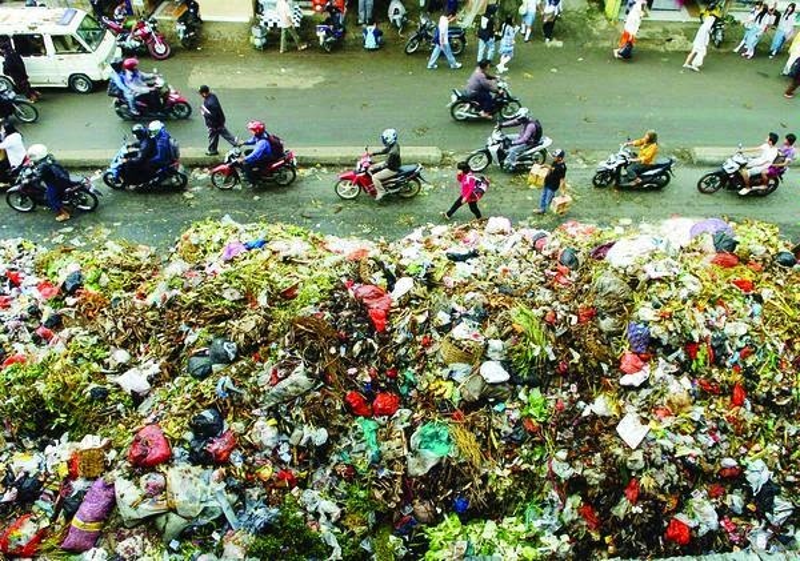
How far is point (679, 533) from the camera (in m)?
6.50
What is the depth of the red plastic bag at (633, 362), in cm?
734.4
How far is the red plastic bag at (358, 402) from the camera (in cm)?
712.1
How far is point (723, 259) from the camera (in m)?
8.60
